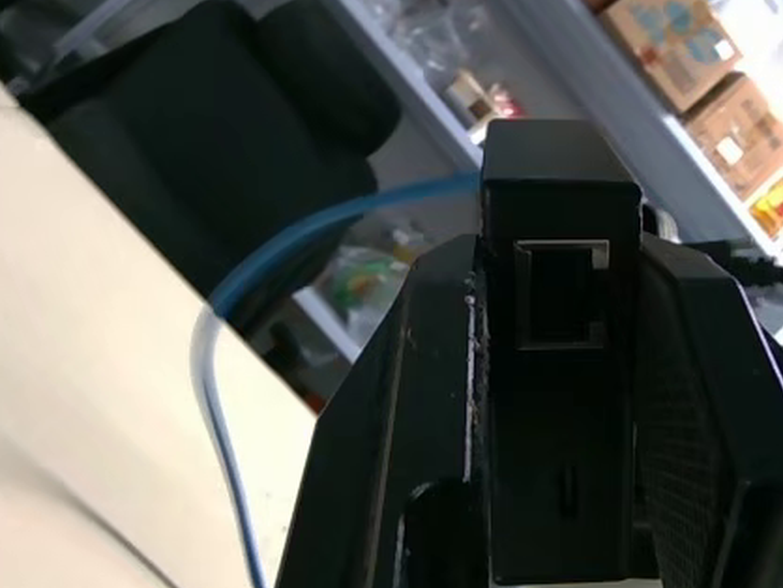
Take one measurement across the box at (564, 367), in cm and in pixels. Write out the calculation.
Real span ≈ 6.9 cm
Opposite edges: (555, 121), (572, 583)
Apparent span = √((572 − 555)² + (583 − 121)²) = 462 px
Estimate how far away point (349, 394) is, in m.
0.069
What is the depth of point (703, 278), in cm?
8.1
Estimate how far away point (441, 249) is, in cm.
9.1
